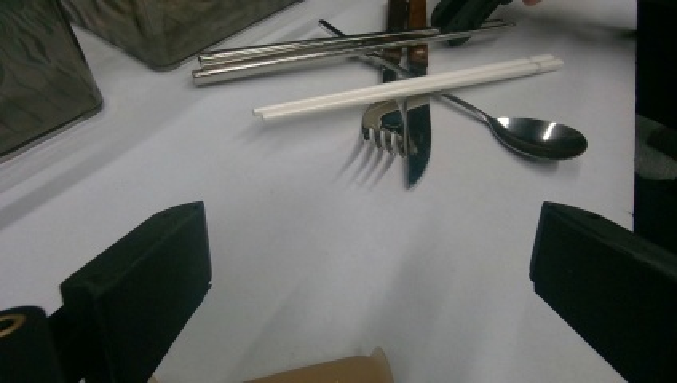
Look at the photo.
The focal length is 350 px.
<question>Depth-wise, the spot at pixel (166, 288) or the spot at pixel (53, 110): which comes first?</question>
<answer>The spot at pixel (166, 288).</answer>
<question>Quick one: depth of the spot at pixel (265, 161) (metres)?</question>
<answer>~0.175 m.</answer>
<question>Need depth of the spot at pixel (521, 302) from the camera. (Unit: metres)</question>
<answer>~0.149 m.</answer>
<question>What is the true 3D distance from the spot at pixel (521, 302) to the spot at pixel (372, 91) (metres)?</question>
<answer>~0.131 m.</answer>
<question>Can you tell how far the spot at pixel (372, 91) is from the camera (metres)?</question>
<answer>~0.199 m.</answer>
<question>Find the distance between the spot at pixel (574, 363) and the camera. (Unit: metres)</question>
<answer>~0.137 m.</answer>
